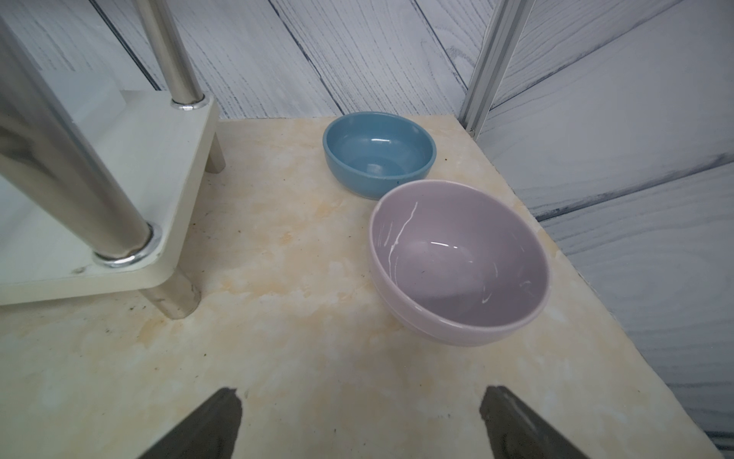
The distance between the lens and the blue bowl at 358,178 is 22.6 centimeters.
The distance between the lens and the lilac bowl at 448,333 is 13.0 centimeters.
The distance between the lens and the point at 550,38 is 31.2 centimeters.
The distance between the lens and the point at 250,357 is 16.7 centimeters.
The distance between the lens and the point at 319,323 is 18.4 centimeters.
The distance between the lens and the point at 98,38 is 29.5 centimeters.
